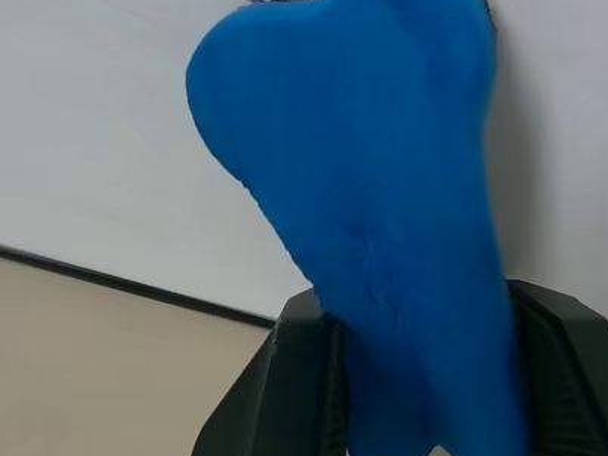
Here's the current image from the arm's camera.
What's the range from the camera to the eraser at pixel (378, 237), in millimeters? Around 74 mm
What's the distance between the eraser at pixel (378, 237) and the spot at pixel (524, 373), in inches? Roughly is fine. Around 1 in
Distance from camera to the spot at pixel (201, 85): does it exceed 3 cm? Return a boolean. True
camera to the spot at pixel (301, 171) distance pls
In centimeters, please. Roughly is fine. Around 8 cm
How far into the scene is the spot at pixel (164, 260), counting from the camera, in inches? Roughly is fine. Around 5 in
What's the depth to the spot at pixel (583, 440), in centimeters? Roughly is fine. Around 6 cm
